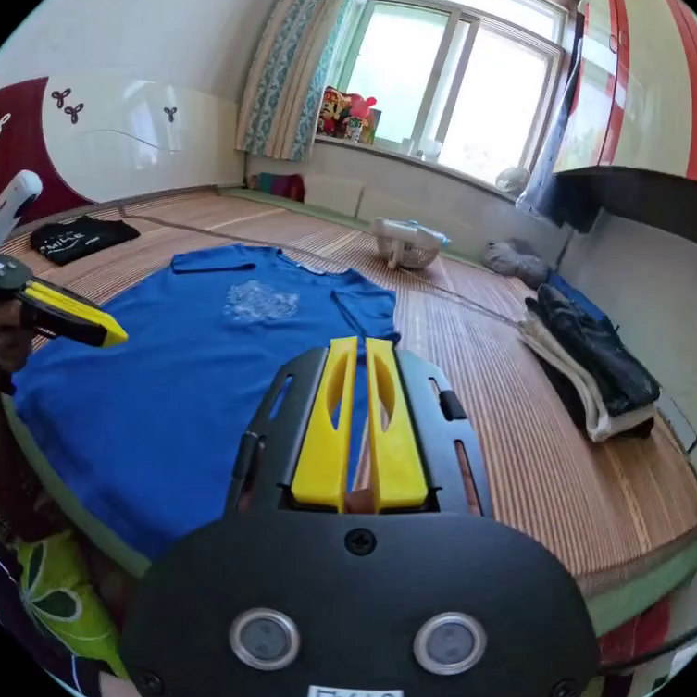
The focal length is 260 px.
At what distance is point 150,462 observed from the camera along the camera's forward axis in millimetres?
258

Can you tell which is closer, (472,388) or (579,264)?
(472,388)

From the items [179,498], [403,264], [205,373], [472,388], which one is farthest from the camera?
[403,264]

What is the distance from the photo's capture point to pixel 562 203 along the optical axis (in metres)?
1.37

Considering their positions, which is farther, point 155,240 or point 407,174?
point 407,174

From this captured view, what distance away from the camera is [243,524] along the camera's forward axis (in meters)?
0.05

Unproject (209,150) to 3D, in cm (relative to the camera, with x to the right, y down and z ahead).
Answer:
(-110.3, -153.1, 151.9)

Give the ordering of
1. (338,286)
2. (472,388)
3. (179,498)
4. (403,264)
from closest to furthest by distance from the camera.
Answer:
(179,498) → (472,388) → (338,286) → (403,264)

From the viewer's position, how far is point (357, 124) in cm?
177.6

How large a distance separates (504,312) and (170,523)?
1.21m

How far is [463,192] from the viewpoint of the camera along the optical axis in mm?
1823

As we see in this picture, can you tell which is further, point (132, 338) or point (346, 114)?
point (346, 114)

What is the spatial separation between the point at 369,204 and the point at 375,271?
1373 millimetres

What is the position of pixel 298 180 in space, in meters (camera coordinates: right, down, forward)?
(-0.451, -1.474, 1.994)

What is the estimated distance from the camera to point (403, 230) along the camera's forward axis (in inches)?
42.14

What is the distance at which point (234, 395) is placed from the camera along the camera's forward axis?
0.38 meters

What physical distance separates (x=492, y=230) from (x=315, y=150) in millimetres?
1689

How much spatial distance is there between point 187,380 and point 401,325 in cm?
50.0

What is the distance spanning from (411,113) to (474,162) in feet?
2.42

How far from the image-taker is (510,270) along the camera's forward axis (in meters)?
1.70

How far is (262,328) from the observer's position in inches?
20.50

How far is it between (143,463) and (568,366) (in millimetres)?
923

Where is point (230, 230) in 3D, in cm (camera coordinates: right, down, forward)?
(-54.4, -53.5, 105.1)
